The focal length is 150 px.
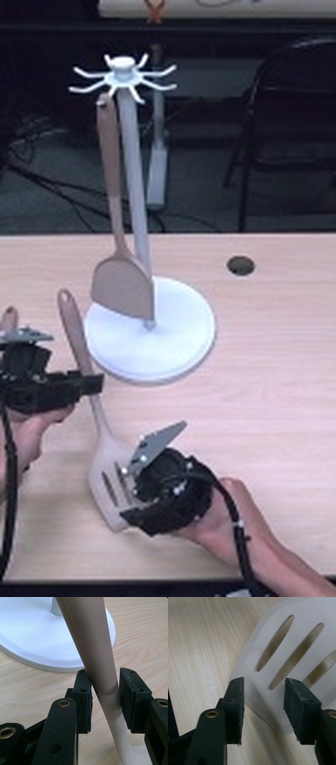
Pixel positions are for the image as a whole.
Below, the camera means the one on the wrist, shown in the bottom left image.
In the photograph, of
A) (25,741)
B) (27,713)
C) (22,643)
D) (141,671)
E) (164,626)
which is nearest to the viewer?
(25,741)

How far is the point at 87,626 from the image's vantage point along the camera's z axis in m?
0.068

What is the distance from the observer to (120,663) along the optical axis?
25.0 cm

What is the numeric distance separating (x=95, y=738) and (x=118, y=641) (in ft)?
0.590

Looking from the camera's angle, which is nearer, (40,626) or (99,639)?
(99,639)

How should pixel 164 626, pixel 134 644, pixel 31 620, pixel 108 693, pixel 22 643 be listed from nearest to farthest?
pixel 108 693, pixel 22 643, pixel 31 620, pixel 134 644, pixel 164 626

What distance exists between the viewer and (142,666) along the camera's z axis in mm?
267

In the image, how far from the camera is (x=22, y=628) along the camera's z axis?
0.677ft

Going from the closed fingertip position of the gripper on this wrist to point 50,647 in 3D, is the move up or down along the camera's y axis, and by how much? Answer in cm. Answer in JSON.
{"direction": "up", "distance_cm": 5.1}

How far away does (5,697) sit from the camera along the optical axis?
168 mm

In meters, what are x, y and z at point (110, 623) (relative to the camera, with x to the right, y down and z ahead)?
(0.048, -0.104, 0.272)

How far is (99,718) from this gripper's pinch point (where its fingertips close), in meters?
0.090

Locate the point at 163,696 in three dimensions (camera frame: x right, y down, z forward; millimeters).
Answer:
(136, 27, 249)

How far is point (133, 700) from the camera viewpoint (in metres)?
0.079

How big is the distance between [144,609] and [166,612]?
91 millimetres

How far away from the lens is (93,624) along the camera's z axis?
0.222ft

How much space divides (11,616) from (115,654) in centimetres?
16.3

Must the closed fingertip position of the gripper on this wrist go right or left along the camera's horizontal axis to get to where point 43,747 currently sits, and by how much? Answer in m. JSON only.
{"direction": "left", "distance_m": 0.033}

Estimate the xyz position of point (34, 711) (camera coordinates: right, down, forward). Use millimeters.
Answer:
(-54, 34, 171)

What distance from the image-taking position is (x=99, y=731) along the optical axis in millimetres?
183

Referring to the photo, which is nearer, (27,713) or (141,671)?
(27,713)

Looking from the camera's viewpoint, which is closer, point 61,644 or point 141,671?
point 61,644

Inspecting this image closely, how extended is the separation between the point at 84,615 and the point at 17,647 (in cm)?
15.0

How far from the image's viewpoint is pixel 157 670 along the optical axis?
0.277 m

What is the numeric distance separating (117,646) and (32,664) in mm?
153

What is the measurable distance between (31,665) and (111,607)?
0.751 ft

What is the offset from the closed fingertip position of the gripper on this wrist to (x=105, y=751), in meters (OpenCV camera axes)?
(0.006, 0.075, 0.063)
